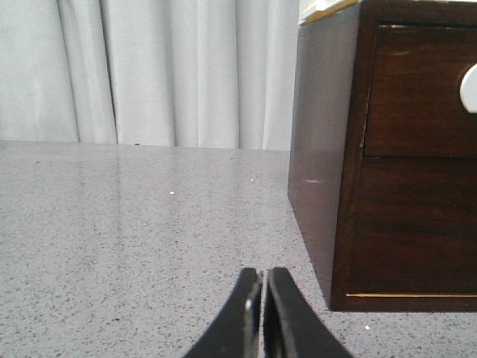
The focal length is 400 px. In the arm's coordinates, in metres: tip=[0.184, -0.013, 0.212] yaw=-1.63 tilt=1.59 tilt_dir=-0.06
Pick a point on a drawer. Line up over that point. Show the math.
Drawer: pixel (418, 117)
Going straight down, the gripper lands: below the image
Offset right in the image: about 0.098 m
Offset up in the image: about 0.155 m
Image right, in the arm's axes = (cos(yaw), sin(yaw)) = (cos(-1.63), sin(-1.63)) = (-0.059, -0.998)
Image up, in the arm's axes = (-sin(yaw), cos(yaw)) = (0.998, -0.059)
Move = offset right * image right + offset up * image up = 0.098 * (-0.059, -0.998) + 0.155 * (0.998, -0.059) = (0.149, -0.107) m
New position = tip + move = (0.184, -0.013) + (0.149, -0.107) = (0.333, -0.120) m
Distance to move = sqrt(0.149^2 + (-0.107)^2) = 0.183 m
Lined up to begin with (within 0.02 m)? 0.183 >= 0.02, so no
